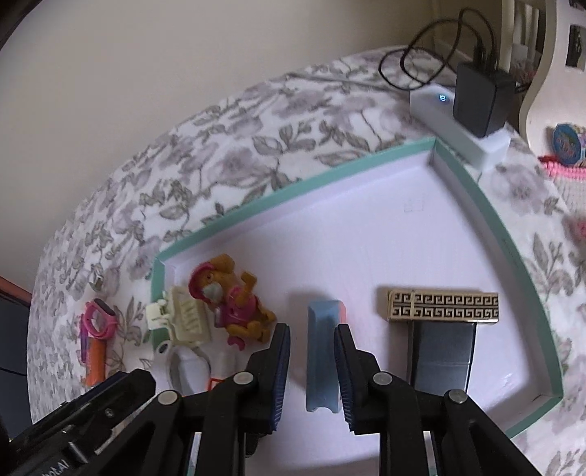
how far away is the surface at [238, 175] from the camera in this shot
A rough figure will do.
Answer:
28 centimetres.
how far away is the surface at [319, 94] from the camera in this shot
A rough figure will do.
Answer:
31 centimetres.
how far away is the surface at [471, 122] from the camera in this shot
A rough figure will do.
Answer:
17 centimetres.
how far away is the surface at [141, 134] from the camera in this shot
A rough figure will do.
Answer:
43 centimetres.
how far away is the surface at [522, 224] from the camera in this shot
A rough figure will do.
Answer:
15 centimetres.
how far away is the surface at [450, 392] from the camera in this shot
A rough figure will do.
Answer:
6 centimetres.
